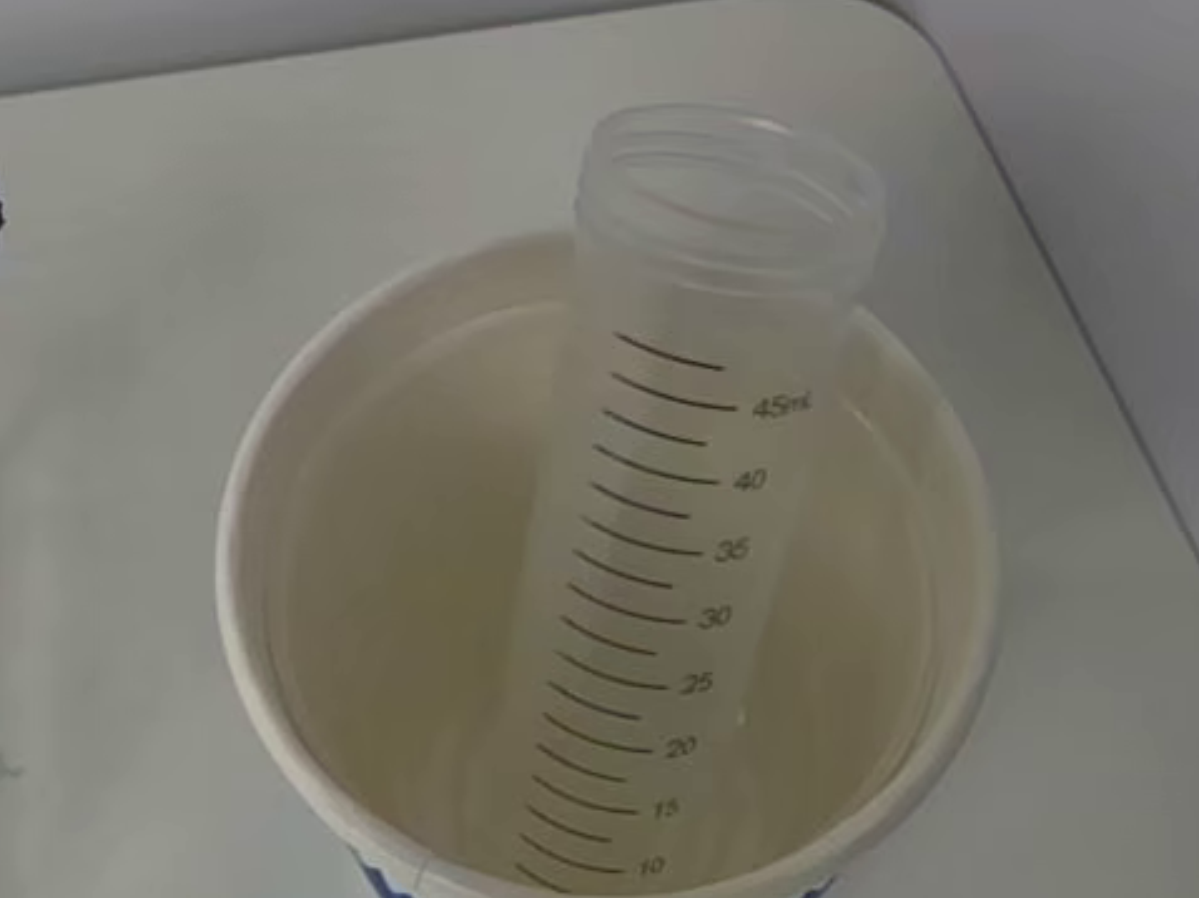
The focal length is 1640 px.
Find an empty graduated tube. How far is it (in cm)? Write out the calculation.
Pixel: (686, 492)
Edges: (539, 482), (796, 525)
Apparent span = sqrt((796 - 539)^2 + (525 - 482)^2) = 261 px
Actual span ≈ 2.8 cm
Depth = focal length * actual span / apparent span = 1640 * 2.8 / 261 = 17.6 cm
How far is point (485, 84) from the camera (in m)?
0.34
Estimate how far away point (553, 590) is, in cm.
17.7
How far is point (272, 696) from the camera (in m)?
0.15
